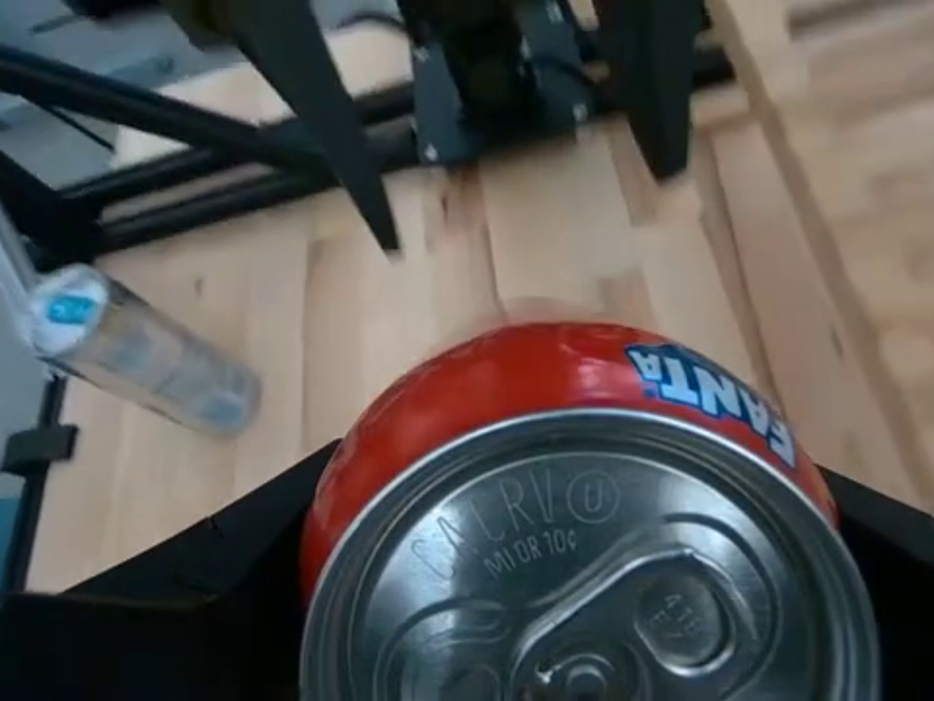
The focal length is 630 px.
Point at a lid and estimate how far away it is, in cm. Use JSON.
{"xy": [592, 561], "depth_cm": 6.2}
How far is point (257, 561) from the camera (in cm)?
6.7
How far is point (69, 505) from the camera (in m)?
0.42
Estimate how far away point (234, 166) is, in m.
0.50
